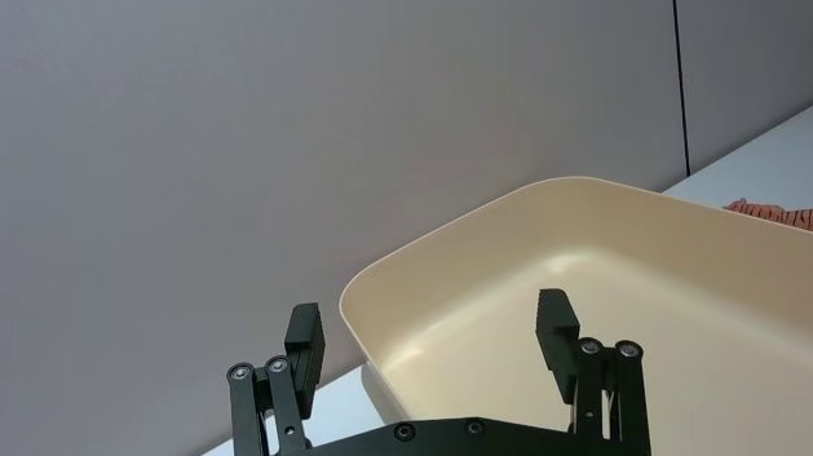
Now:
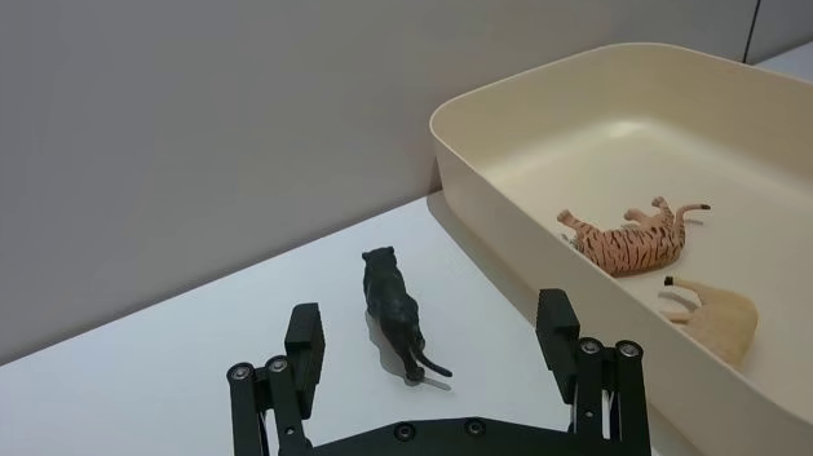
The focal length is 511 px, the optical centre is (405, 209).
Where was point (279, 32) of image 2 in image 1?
[160, 241]
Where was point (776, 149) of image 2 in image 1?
[713, 277]
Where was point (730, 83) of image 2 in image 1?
[651, 211]
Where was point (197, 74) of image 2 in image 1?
[76, 296]
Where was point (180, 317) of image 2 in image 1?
out of view
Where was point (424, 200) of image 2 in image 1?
[357, 374]
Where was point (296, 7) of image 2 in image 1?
[174, 214]
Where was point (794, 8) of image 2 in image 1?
[727, 109]
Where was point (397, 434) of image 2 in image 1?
on the gripper
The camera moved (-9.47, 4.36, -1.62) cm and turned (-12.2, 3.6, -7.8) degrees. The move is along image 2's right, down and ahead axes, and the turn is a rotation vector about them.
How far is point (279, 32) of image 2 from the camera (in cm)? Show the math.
Match in image 1: (160, 241)
Lens distortion: small
Without the rotation = (160, 241) rotated by (12.2, -3.6, 7.8) degrees = (120, 93)
Parallax in x = 120 - 279 = -159 px
Pixels from centre = 120 - 405 = -285 px
Depth = (focal length * move right - pixels from centre * move ahead) / parallax = (511 * (-9.47) - (-285) * (-1.62)) / (-159) = (-4839.17 - 461.7) / (-159) = -5300.87 / (-159) = 33.3 cm
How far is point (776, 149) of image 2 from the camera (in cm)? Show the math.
Match in image 1: (713, 277)
Lens distortion: small
Without the rotation = (713, 277) rotated by (12.2, -3.6, 7.8) degrees = (663, 205)
Parallax in x = 663 - 776 = -113 px
Pixels from centre = 663 - 405 = 258 px
Depth = (focal length * move right - pixels from centre * move ahead) / parallax = (511 * (-9.47) - 258 * (-1.62)) / (-113) = (-4839.17 - (-417.96)) / (-113) = -4421.21 / (-113) = 39.1 cm
